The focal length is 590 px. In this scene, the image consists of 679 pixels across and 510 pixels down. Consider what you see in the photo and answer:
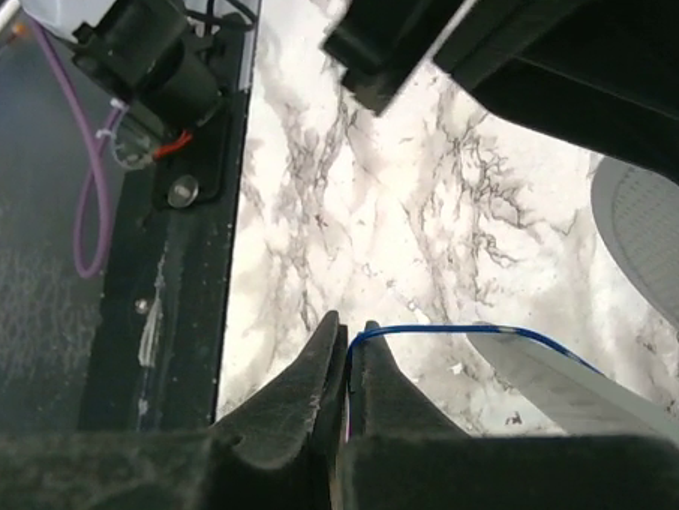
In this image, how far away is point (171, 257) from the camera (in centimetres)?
49.4

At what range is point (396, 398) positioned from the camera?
0.09m

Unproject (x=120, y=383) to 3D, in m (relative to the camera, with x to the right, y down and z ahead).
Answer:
(-0.170, 0.100, 0.469)

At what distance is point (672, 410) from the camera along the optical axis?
29.9cm

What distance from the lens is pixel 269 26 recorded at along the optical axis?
0.55 m

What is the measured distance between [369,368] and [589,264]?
28.0cm

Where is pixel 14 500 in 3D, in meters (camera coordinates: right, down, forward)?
(-0.018, 0.013, 0.033)

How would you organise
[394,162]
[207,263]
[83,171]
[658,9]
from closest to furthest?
1. [658,9]
2. [394,162]
3. [207,263]
4. [83,171]

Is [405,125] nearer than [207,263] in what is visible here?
Yes

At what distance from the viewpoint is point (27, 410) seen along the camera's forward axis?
0.50m

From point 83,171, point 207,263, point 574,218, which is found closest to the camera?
point 574,218

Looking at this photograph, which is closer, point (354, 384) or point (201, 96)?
point (354, 384)

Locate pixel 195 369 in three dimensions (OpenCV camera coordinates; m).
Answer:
(-0.107, 0.086, 0.447)

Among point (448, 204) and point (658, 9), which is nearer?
point (658, 9)

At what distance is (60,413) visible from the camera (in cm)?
48.5

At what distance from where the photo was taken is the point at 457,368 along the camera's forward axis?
360 millimetres

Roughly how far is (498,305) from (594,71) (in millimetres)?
278

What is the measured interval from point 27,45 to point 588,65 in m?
0.77

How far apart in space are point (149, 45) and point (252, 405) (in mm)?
407

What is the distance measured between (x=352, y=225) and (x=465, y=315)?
11.1cm

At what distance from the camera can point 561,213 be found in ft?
1.20

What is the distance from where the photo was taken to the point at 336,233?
0.43 metres

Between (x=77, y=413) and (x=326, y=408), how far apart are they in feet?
1.48
